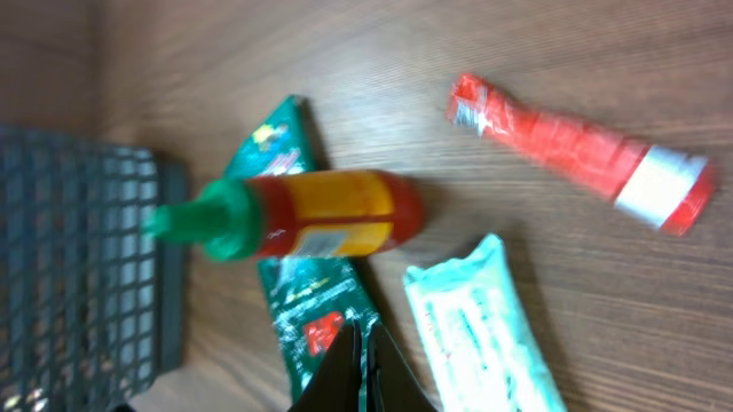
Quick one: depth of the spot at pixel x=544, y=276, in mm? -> 230 mm
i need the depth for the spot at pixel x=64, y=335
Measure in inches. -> 16.3 in
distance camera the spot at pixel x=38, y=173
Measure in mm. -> 378 mm
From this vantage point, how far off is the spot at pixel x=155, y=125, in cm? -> 58.0 cm
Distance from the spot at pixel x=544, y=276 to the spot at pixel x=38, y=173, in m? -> 0.477 m
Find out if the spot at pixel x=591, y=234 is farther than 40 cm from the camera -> no
